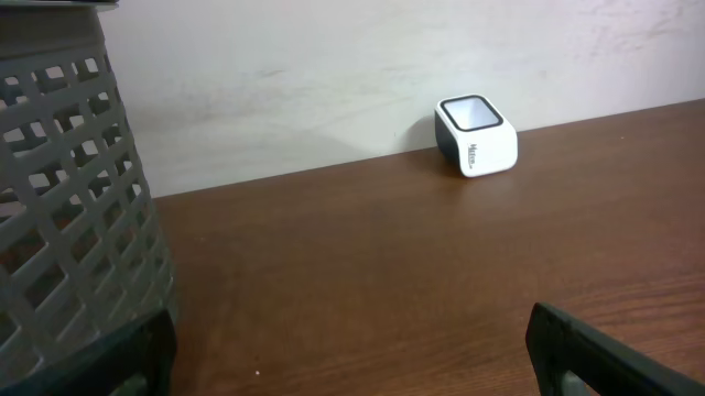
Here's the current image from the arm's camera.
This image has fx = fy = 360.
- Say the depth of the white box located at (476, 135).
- 49.8 cm
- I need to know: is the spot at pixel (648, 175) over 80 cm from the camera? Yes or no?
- no
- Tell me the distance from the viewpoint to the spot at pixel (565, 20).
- 57.5 cm
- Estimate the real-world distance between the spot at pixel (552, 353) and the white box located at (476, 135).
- 45.0 cm
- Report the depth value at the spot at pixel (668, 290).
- 30.0 cm
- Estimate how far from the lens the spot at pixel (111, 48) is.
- 51.8 cm
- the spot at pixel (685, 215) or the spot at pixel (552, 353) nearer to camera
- the spot at pixel (552, 353)
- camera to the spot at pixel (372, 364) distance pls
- 28.0 cm
